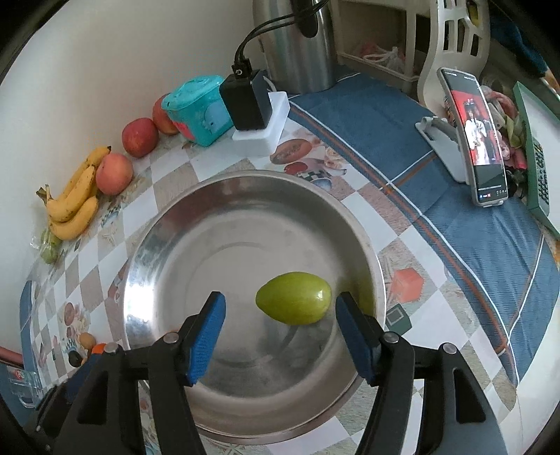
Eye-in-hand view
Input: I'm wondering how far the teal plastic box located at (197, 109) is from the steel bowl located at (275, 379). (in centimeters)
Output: 30.4
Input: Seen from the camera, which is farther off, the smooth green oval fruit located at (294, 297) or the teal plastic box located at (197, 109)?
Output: teal plastic box
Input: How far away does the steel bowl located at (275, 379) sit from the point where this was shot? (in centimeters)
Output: 14.6
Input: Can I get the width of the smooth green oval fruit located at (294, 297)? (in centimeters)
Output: 5.1
